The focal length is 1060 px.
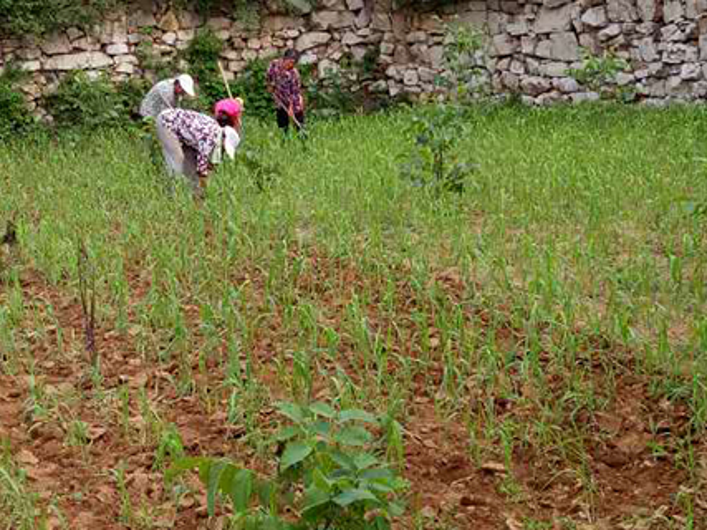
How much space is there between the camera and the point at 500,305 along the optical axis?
5.14 metres

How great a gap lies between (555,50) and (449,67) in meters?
1.57

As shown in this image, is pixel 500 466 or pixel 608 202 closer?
pixel 500 466

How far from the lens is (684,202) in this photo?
6.20m

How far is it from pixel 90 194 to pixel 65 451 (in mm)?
4482

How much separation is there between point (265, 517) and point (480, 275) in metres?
2.87

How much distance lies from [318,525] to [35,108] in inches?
467

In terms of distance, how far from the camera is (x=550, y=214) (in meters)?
6.85

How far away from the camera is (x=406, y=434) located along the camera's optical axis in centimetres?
406

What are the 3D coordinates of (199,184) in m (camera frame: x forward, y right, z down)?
(8.19, -1.18, -0.61)

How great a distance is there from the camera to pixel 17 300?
5.44 meters

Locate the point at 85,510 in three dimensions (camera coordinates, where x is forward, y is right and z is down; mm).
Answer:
(3711, -925, 849)

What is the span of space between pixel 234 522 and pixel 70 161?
25.0 feet

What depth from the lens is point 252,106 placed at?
1488 centimetres

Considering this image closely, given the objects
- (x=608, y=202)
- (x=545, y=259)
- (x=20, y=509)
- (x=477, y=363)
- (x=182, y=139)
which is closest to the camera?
(x=20, y=509)

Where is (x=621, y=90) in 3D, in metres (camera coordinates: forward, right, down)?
(13.03, 3.32, -2.16)

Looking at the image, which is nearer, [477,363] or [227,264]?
[477,363]

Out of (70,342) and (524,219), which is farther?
(524,219)

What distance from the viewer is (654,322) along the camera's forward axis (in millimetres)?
4828

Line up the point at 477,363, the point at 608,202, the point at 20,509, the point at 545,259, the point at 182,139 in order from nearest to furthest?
the point at 20,509, the point at 477,363, the point at 545,259, the point at 608,202, the point at 182,139

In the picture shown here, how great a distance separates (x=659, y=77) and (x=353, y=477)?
11.6 metres

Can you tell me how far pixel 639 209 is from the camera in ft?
22.4

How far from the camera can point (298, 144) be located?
10862 millimetres
